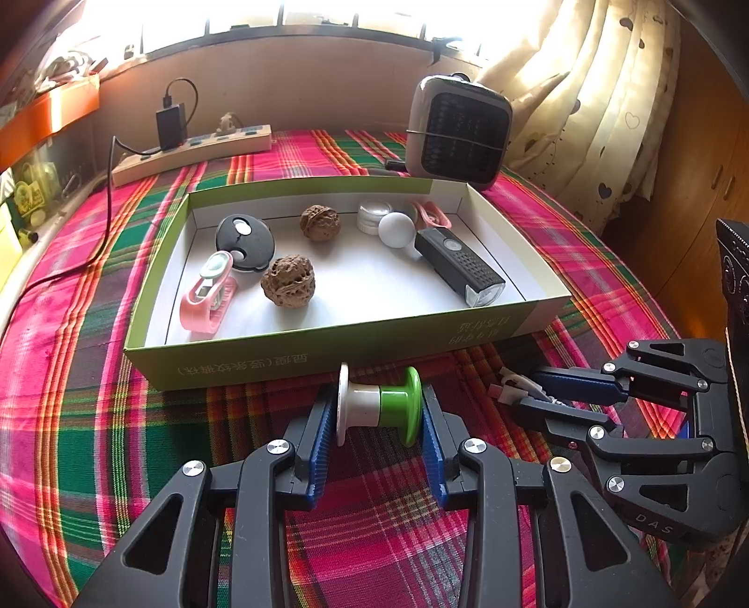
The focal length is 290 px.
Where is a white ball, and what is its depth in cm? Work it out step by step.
Position in the image: (396, 231)
Edge pixels: (384, 216), (407, 244)
Size in the image = √((407 − 384)² + (244 − 216)²) = 36 px
Actual size ≈ 2.6 cm
Depth = focal length × actual size ÷ size in the image = 290 × 2.6 ÷ 36 = 20.9 cm
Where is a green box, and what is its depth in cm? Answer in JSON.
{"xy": [373, 334], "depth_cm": 11.8}
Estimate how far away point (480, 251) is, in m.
0.22
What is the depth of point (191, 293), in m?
0.13
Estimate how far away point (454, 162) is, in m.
0.28
